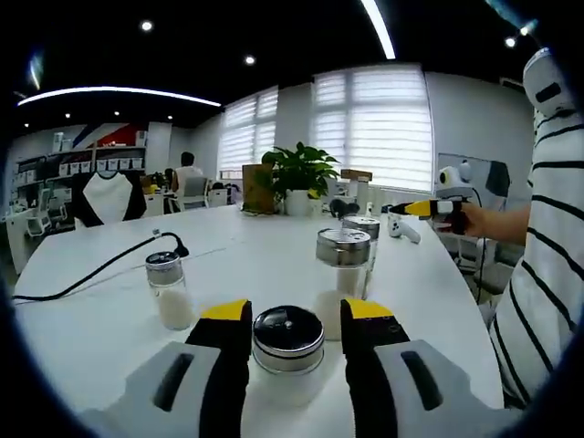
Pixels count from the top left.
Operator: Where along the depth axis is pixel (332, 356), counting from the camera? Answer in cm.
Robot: about 15.8 cm
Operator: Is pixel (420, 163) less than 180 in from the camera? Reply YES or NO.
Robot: YES
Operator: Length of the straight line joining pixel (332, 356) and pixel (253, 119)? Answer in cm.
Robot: about 377.3 cm
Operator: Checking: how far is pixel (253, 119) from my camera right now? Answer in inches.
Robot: about 127.7 in
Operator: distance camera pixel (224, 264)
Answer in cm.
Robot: about 36.7 cm
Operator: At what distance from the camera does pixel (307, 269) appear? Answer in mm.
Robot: about 371 mm
